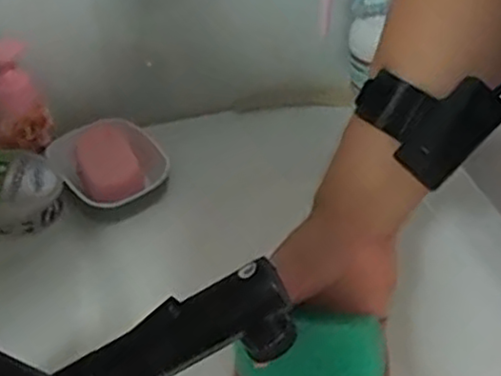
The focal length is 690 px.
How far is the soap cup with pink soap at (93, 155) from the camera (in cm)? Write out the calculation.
Opposite edges: (67, 186), (152, 138)
True size ≈ 9.4 cm
Size in the image = √((152 − 67)² + (186 − 138)²) = 98 px
Depth = focal length × true size ÷ size in the image = 690 × 9.4 ÷ 98 = 66.2 cm
